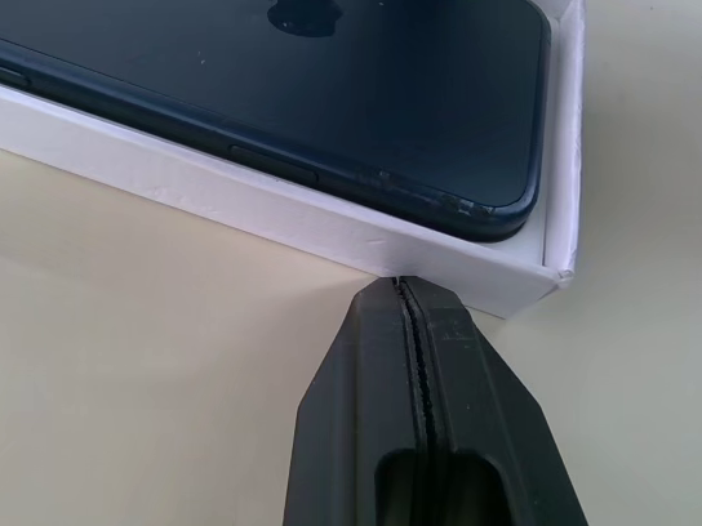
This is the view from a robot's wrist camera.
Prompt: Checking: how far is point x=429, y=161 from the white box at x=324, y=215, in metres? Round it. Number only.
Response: 0.02

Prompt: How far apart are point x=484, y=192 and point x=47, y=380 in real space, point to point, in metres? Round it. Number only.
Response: 0.08

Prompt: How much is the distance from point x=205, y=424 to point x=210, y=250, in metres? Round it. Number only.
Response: 0.03

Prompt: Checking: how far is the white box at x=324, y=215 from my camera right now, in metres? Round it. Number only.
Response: 0.09

